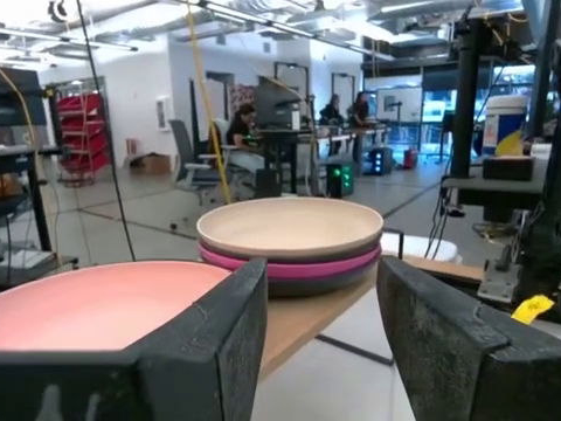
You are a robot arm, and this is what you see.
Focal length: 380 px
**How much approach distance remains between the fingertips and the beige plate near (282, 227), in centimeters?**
35cm

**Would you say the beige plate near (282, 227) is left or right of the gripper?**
left

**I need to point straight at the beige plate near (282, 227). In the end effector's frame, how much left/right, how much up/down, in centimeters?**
2cm left, then 12cm down

